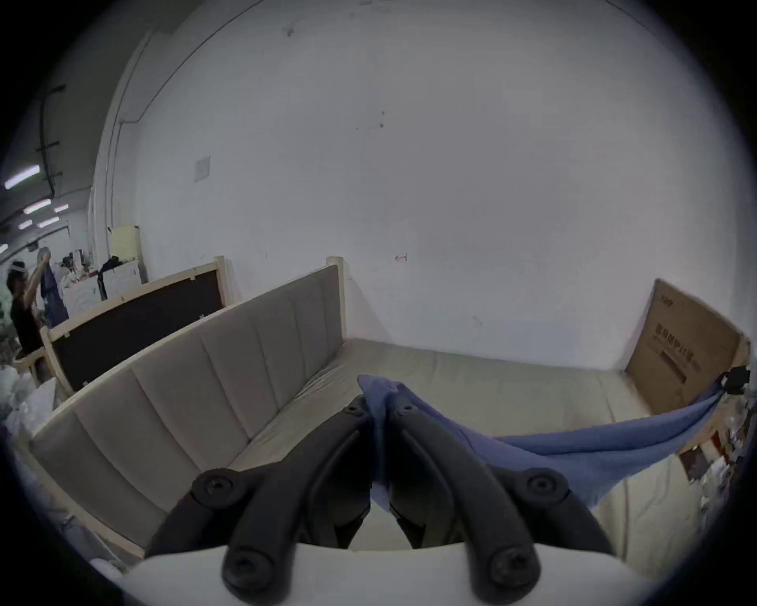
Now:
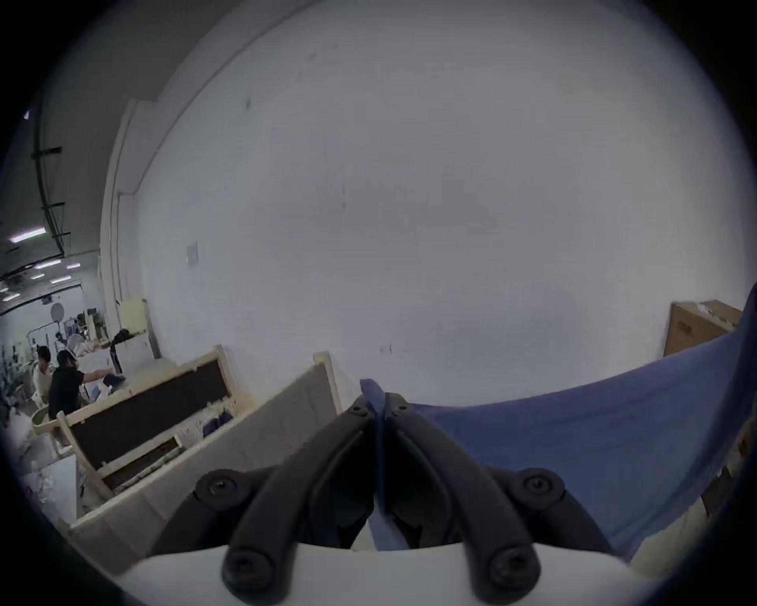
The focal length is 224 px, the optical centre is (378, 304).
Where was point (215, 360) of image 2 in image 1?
[214, 271]
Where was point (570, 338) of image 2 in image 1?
[566, 274]
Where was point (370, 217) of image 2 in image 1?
[404, 136]
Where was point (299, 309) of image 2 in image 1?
[316, 215]
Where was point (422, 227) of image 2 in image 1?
[451, 151]
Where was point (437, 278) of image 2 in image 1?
[458, 196]
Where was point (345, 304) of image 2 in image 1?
[366, 211]
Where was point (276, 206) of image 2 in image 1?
[308, 118]
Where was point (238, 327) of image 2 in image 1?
[243, 237]
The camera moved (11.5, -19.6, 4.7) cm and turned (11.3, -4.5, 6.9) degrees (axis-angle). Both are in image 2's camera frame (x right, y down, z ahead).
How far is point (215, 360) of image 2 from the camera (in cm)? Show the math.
Match in image 1: (214, 271)
Lens distortion: too large to triangulate
Depth by eye ≈ 115.1 cm
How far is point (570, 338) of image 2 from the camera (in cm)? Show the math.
Match in image 1: (566, 274)
Lens distortion: too large to triangulate
Depth by eye ≈ 58.3 cm
